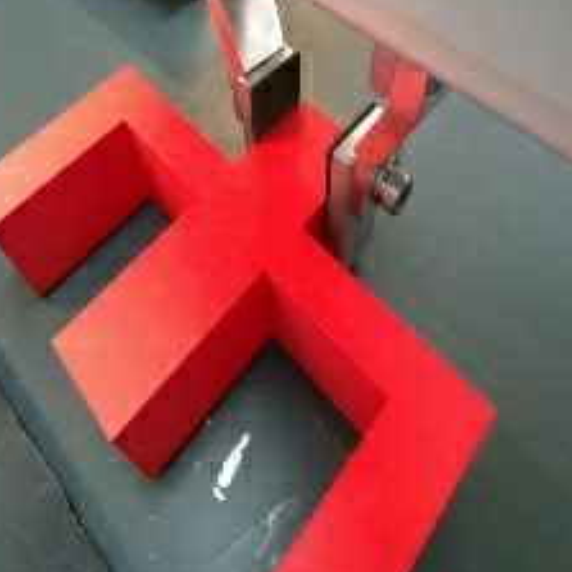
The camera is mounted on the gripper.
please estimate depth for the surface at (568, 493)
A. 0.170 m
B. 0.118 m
B. 0.118 m
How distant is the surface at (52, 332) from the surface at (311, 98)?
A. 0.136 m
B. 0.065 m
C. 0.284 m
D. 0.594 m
A. 0.136 m
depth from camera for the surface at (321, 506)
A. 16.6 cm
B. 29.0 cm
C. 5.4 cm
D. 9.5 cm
D. 9.5 cm
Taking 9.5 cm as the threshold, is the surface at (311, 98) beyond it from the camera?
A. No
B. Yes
B. Yes
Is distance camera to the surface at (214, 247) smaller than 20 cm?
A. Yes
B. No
A. Yes
